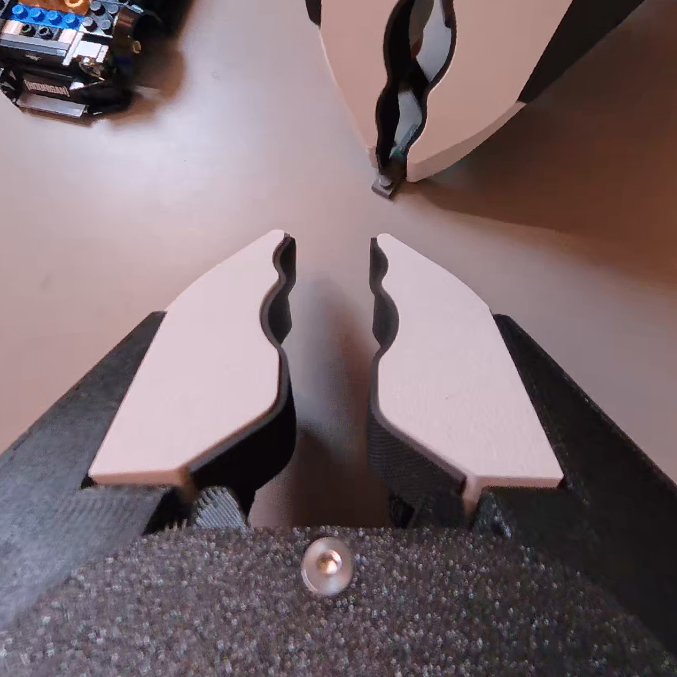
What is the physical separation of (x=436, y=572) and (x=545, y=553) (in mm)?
16

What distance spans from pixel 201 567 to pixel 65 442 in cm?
3.2

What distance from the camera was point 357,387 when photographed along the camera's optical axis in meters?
0.15

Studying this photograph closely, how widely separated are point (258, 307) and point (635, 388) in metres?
0.13

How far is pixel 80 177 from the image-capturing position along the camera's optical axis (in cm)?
17.2

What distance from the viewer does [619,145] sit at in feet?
0.52

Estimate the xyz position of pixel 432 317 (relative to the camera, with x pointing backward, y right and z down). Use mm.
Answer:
(-94, 20, -6)

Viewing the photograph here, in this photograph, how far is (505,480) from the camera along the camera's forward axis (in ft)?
0.22

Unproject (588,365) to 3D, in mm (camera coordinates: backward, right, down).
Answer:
(-151, 85, 7)

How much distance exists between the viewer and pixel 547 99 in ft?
0.53

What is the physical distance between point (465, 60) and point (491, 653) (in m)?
0.12

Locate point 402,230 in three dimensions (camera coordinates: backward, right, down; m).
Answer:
(-0.160, 0.025, -0.044)

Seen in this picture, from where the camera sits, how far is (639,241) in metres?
0.15

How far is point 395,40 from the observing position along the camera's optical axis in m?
0.11

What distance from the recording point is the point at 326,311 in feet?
0.52

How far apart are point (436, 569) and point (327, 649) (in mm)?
14

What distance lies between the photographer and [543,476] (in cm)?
6.7
